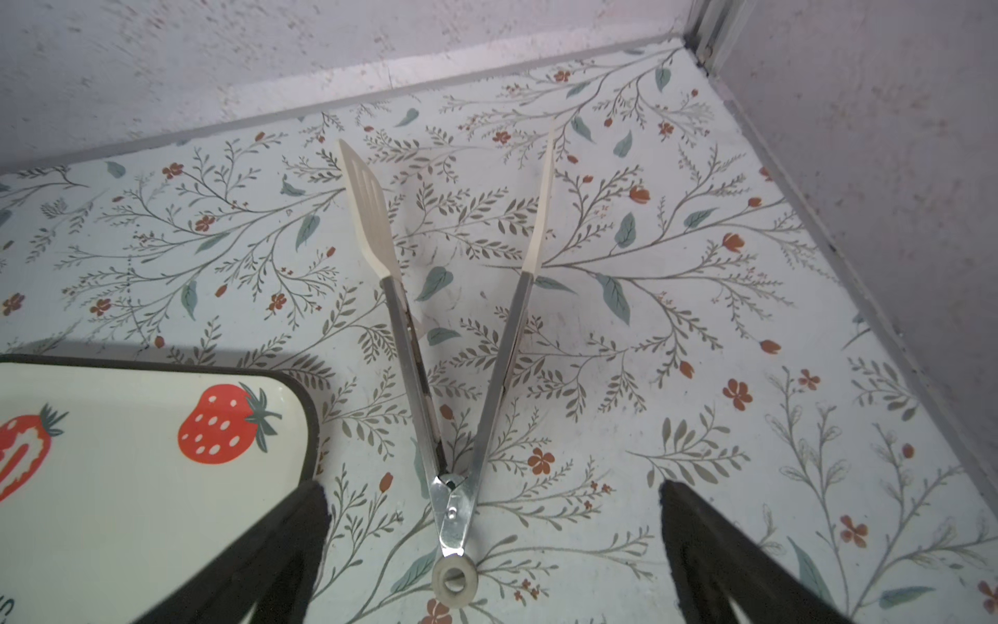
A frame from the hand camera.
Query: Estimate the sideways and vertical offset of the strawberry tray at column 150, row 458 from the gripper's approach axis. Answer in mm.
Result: left: 214 millimeters, down: 87 millimeters
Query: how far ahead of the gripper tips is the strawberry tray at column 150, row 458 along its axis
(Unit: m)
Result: 0.089 meters
